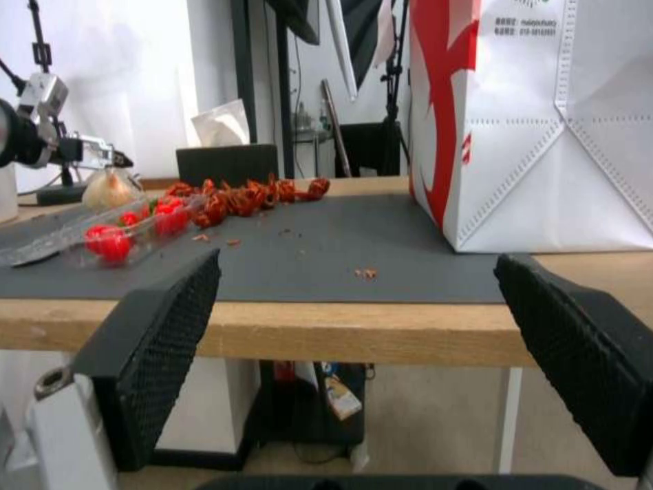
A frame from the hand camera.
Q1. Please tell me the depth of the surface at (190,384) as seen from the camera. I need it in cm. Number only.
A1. 113.0

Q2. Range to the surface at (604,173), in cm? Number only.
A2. 30.1

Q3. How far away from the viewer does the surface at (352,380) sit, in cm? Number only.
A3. 137.9

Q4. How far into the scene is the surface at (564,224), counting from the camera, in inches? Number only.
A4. 12.3

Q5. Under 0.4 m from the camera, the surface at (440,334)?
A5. yes

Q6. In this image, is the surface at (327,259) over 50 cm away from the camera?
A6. no

